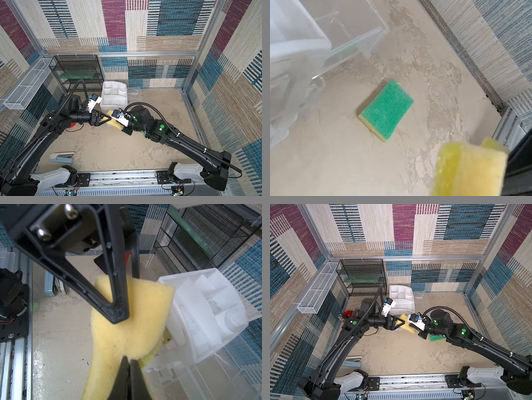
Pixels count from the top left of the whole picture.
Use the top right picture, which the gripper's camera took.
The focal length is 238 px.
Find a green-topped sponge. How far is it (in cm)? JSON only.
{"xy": [385, 107], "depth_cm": 47.7}
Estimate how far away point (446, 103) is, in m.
0.62
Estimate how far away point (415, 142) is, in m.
0.51
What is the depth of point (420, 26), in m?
0.68
